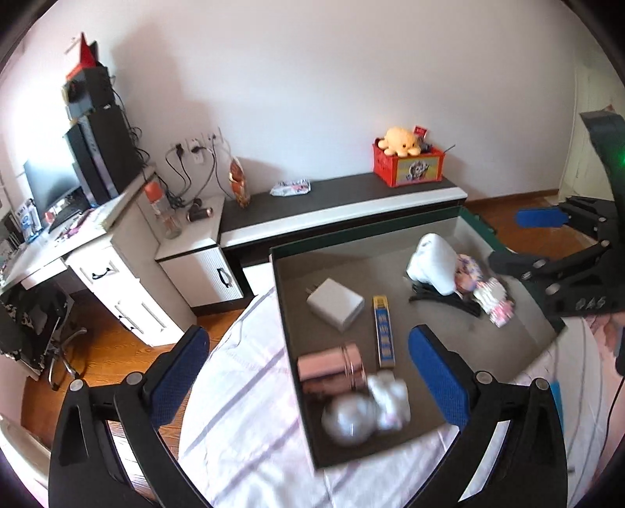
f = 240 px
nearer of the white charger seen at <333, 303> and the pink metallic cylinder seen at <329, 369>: pink metallic cylinder
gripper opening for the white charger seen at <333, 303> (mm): 55
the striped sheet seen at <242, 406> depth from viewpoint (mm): 196
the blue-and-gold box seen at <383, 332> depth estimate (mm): 216
